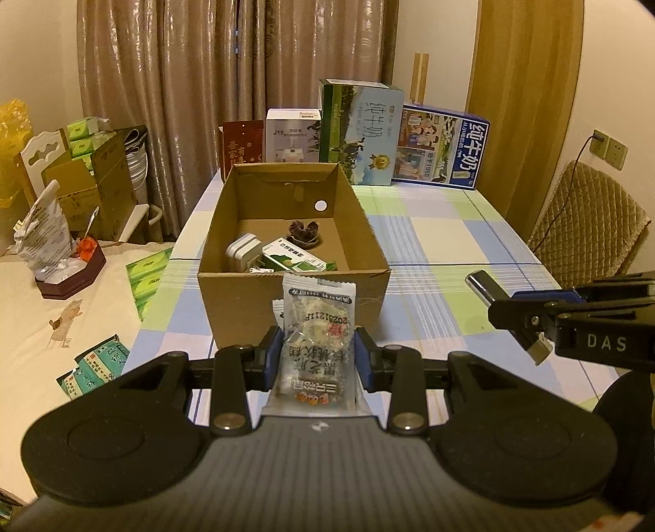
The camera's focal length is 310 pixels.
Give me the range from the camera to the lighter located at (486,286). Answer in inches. approx. 7.5 inches
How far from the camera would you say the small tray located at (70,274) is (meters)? approx. 0.766 meters
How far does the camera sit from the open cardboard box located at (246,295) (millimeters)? approx. 330 millimeters
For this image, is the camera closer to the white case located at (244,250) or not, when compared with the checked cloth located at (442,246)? yes
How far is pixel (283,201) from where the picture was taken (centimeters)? approx. 62.8 centimeters
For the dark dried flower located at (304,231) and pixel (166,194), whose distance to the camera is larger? pixel (166,194)
